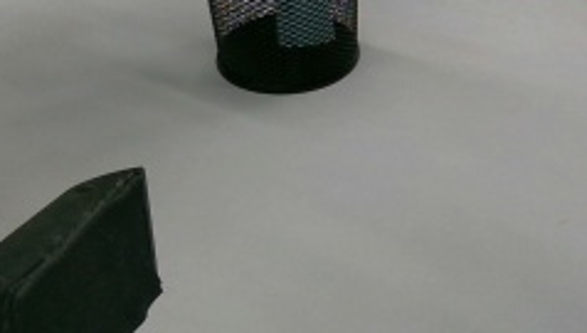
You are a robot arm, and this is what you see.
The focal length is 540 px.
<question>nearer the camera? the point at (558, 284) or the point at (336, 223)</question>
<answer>The point at (558, 284).</answer>
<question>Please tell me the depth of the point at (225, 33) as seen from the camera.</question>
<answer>28.1 cm.</answer>
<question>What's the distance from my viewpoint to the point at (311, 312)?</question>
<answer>18.5 cm.</answer>
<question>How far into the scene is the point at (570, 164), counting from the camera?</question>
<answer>22.7 cm.</answer>
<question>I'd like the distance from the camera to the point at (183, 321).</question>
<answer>18.7 cm.</answer>
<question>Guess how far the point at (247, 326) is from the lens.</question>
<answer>18.4 cm.</answer>
